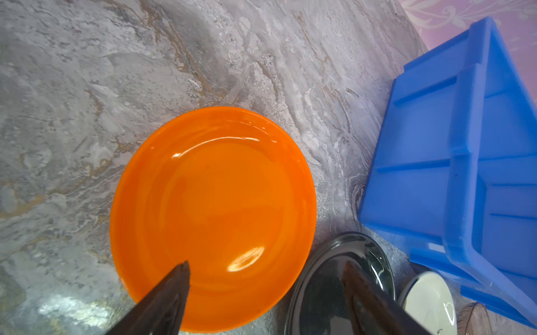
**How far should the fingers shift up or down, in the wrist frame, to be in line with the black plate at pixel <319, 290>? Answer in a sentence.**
The vertical component of the black plate at pixel <319, 290>'s offset from the gripper axis, in the wrist image, is 9.1 cm down.

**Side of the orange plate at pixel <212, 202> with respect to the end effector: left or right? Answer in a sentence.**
Relative to the gripper, the orange plate at pixel <212, 202> is on the left.

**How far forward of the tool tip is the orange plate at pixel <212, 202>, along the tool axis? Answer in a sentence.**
The gripper's remaining advance to be level with the orange plate at pixel <212, 202> is 5.1 cm.

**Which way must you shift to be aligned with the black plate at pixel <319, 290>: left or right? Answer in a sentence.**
Relative to the gripper, the black plate at pixel <319, 290> is on the right.

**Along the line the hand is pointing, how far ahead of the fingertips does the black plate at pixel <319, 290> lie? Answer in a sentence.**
The fingertips would draw even with the black plate at pixel <319, 290> after a forward move of 4.5 cm.

